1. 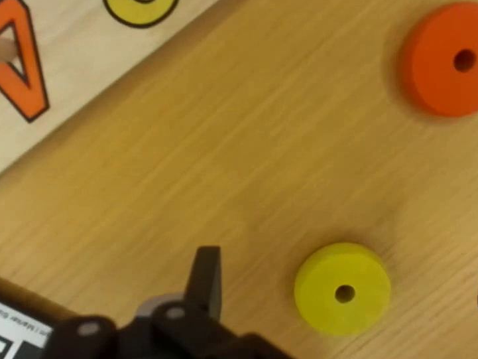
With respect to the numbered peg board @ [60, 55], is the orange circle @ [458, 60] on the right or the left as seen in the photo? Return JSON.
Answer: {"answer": "right"}
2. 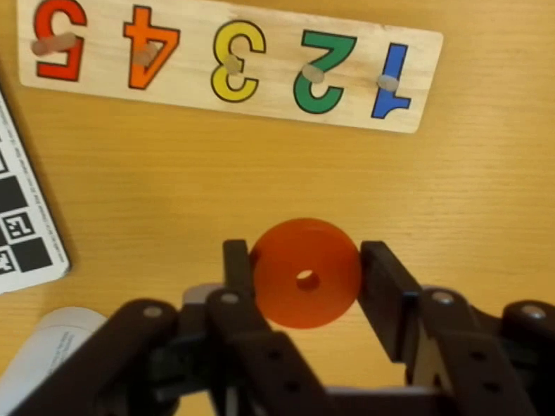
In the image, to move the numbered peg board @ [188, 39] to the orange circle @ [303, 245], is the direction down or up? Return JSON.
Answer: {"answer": "down"}
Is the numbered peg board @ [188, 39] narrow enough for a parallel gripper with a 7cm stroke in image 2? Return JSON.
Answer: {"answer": true}
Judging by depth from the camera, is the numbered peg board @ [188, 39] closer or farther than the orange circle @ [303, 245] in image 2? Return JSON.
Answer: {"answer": "farther"}
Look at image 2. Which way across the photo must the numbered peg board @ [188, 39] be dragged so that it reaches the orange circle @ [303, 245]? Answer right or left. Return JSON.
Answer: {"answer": "right"}
